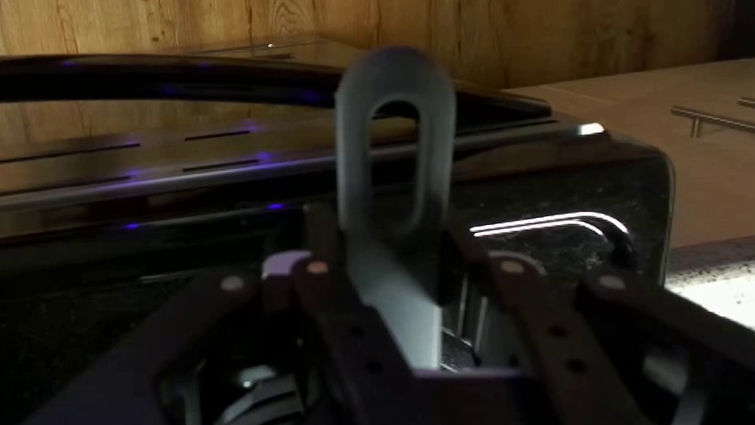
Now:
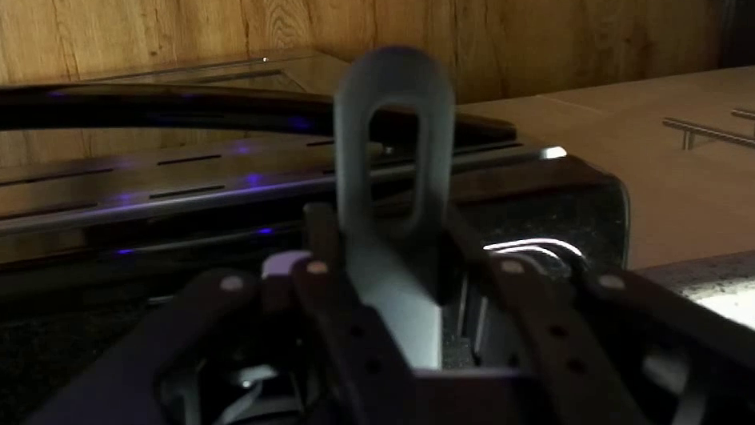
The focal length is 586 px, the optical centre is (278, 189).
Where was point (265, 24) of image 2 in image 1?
[268, 10]
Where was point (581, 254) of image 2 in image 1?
[624, 228]
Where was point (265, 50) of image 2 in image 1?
[268, 36]
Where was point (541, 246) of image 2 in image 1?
[584, 220]
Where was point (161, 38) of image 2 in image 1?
[164, 24]
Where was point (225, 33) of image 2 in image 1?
[228, 19]
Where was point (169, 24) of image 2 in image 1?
[171, 9]
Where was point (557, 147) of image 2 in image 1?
[593, 123]
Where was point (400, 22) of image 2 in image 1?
[404, 11]
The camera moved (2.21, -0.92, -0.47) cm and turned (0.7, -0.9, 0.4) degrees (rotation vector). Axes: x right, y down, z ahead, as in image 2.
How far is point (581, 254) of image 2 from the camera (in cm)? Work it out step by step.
Match in image 1: (624, 228)
Lens distortion: small
Without the rotation = (624, 228) rotated by (-0.7, 0.9, -0.4) degrees = (637, 233)
Disparity in x = 637 - 581 = 56 px
Pixels from centre = 637 - 278 = 359 px
Depth = (focal length · move right - pixels from centre · move ahead) / disparity = (586 · 2.21 - 359 · (-0.47)) / 56 = (1295.06 - (-168.73)) / 56 = 1463.79 / 56 = 26.1 cm
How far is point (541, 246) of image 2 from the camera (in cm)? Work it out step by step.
Match in image 1: (584, 220)
Lens distortion: small
Without the rotation = (584, 220) rotated by (-0.7, 0.9, -0.4) degrees = (596, 225)
Disparity in x = 596 - 541 = 55 px
Pixels from centre = 596 - 278 = 318 px
Depth = (focal length · move right - pixels from centre · move ahead) / disparity = (586 · 2.21 - 318 · (-0.47)) / 55 = (1295.06 - (-149.46)) / 55 = 1444.52 / 55 = 26.3 cm
